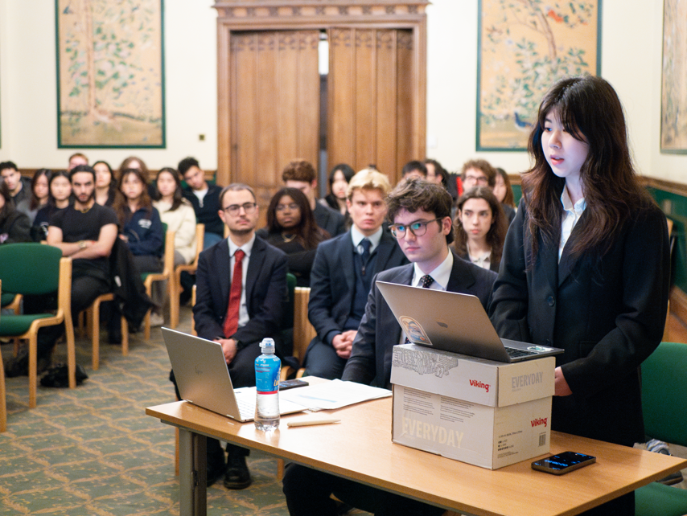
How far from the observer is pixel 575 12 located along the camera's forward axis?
741 cm

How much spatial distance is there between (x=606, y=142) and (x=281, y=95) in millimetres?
6792

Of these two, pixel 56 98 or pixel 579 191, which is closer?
pixel 579 191

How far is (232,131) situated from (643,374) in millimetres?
6642

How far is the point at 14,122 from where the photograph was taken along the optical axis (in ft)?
27.6

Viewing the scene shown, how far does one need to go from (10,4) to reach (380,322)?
7.74 m

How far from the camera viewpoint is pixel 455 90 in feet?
25.4

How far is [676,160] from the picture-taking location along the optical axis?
215 inches

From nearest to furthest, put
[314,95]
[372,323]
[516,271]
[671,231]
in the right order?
1. [516,271]
2. [372,323]
3. [671,231]
4. [314,95]

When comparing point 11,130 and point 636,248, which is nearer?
point 636,248

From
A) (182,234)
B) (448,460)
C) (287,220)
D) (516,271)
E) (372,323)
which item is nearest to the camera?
(448,460)

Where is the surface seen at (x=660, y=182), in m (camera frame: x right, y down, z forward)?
(2.67, -0.63, 6.01)

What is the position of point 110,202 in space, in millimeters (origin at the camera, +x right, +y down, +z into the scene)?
(-2042, -490, 6254)

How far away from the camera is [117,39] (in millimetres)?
8102

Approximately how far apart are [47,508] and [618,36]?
6888mm

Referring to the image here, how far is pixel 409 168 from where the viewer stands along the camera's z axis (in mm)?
6449

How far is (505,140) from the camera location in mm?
7668

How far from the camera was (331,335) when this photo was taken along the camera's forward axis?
126 inches

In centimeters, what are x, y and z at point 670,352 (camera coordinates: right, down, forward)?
(98, 28, 214)

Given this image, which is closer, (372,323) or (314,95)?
(372,323)

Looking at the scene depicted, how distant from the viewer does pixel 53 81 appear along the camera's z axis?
8.28 metres

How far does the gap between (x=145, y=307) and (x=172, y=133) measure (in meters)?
3.54

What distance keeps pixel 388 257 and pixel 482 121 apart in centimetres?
484
